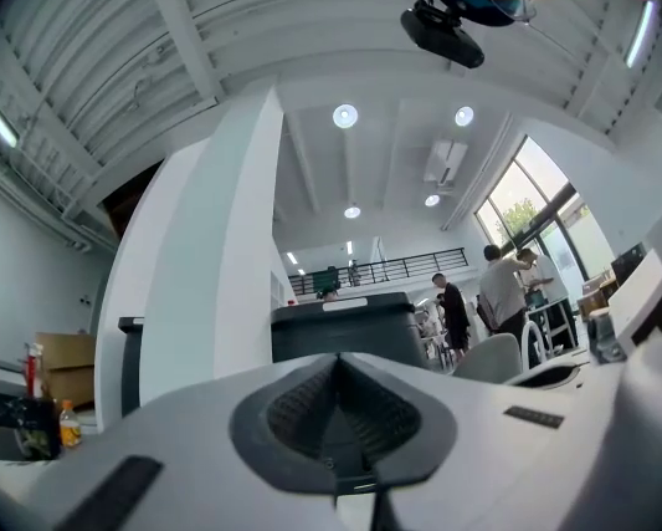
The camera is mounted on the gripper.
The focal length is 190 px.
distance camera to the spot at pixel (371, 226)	663.3 centimetres.
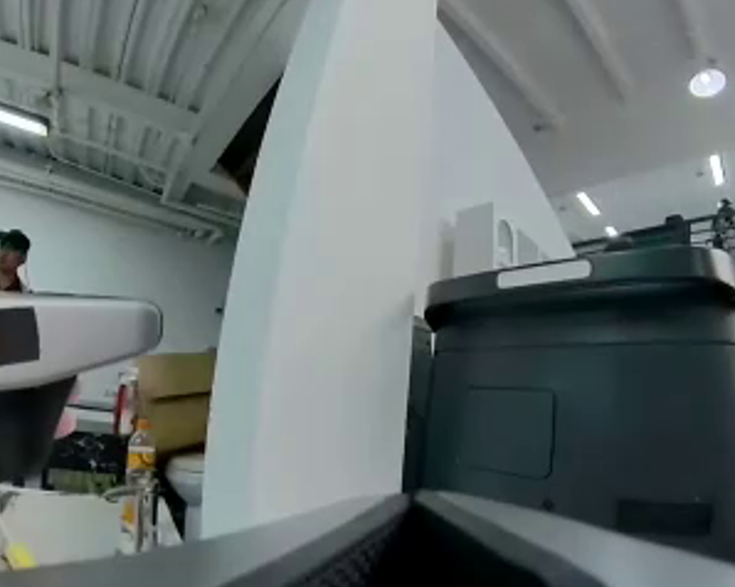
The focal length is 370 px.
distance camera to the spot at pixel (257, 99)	199.7 centimetres.
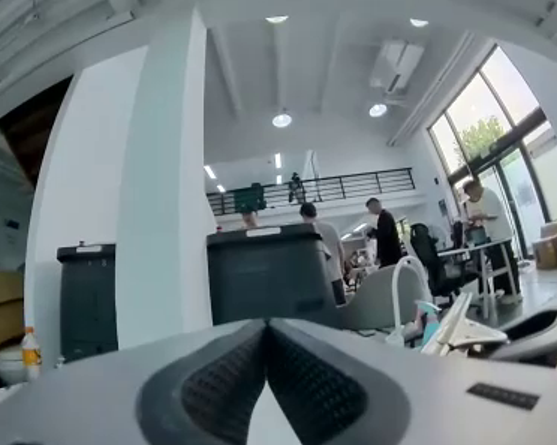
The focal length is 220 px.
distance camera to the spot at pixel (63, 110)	99.6 centimetres.
